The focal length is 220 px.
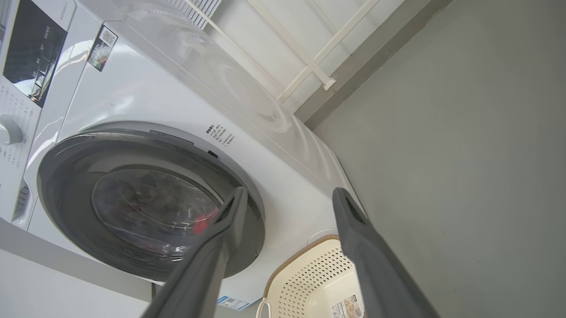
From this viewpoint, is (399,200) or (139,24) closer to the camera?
(139,24)

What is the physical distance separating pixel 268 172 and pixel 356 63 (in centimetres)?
96.4

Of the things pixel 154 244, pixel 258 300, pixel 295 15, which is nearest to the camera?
pixel 154 244

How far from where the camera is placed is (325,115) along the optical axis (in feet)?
3.807

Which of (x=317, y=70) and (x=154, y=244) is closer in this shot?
(x=154, y=244)

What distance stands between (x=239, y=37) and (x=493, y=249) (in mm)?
1258

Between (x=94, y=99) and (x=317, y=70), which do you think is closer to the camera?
(x=94, y=99)

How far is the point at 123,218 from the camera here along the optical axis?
540 mm

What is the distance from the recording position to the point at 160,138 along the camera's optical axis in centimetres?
35.2

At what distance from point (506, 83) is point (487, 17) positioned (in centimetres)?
37.2

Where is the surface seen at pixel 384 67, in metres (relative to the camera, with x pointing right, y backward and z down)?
(0.500, -1.031, -0.446)

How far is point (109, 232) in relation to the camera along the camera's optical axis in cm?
51.3

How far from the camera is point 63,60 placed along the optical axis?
12.39 inches

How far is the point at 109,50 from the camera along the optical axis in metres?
0.311

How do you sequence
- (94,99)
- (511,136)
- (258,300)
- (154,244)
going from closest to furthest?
(94,99), (511,136), (154,244), (258,300)

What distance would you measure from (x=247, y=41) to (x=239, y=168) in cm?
96.2

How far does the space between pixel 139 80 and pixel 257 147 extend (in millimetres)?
221

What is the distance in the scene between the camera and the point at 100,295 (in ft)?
4.511

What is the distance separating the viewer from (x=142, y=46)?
1.075ft

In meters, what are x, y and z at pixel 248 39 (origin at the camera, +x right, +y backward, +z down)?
(-0.173, -1.128, -0.636)

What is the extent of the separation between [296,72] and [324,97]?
22.5cm

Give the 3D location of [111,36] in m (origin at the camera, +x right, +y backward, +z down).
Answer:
(-0.248, -0.303, -0.180)

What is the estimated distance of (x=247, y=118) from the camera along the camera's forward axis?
44.4 cm
